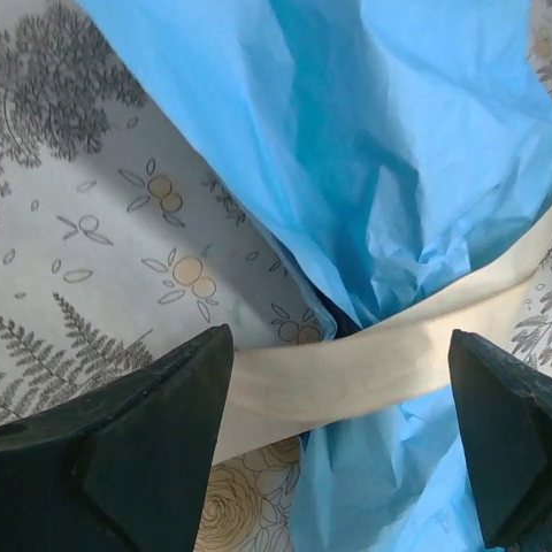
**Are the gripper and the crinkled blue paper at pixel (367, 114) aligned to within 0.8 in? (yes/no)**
no

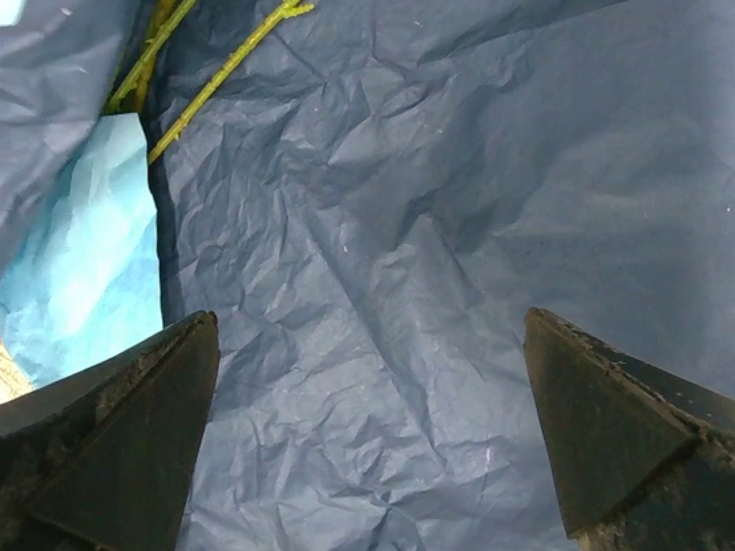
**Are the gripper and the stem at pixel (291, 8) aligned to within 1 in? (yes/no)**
no

